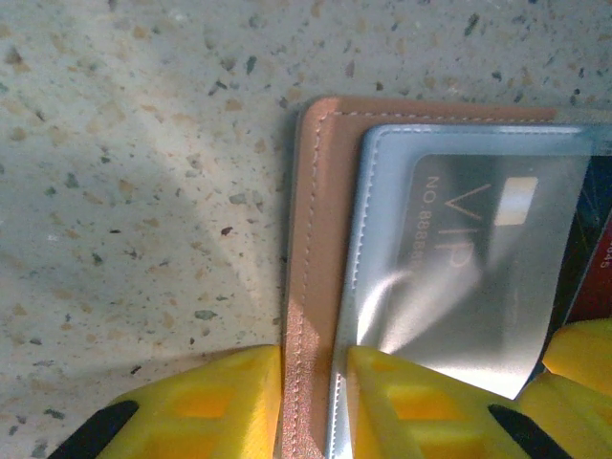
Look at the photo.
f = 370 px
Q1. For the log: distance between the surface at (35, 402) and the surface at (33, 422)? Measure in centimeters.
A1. 0.5 cm

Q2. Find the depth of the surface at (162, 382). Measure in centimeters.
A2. 7.0 cm

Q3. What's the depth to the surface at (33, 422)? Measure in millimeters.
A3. 79 mm

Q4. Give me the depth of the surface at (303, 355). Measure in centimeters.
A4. 8.7 cm

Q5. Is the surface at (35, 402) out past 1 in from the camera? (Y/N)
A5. Y

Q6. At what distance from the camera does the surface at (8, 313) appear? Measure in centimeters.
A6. 7.0 cm

